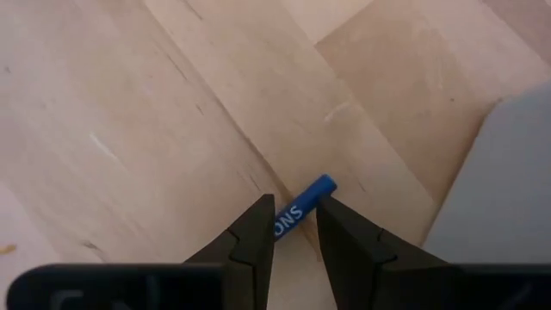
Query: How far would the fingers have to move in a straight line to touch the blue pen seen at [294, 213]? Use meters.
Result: 0.005 m
